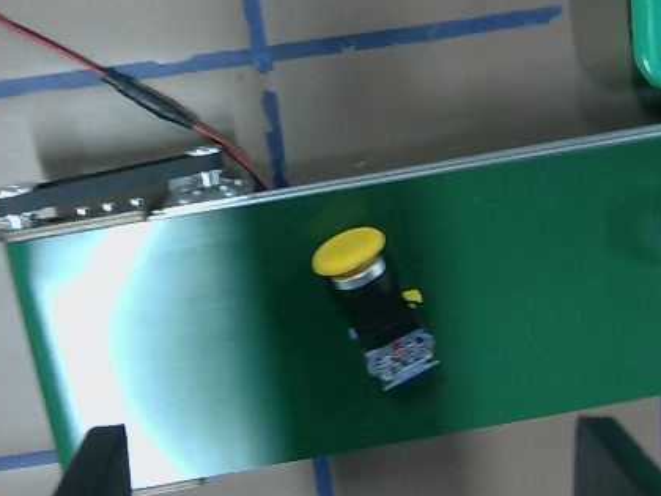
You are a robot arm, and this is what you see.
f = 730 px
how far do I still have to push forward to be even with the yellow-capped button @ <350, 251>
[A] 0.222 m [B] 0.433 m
A
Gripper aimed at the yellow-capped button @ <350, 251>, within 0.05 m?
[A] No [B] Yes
B
